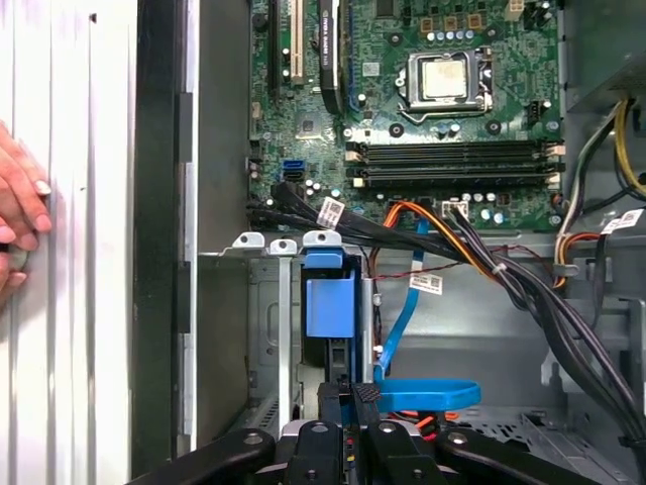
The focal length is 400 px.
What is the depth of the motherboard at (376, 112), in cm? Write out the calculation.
Actual span ≈ 24.5 cm
Opposite edges: (250, 110), (559, 116)
Apparent span = √((559 − 250)² + (116 − 110)²) = 309 px
Depth = focal length × actual span / apparent span = 400 × 24.5 / 309 = 31.7 cm
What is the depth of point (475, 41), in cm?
31.5
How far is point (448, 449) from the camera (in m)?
0.104
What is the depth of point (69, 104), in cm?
38.0
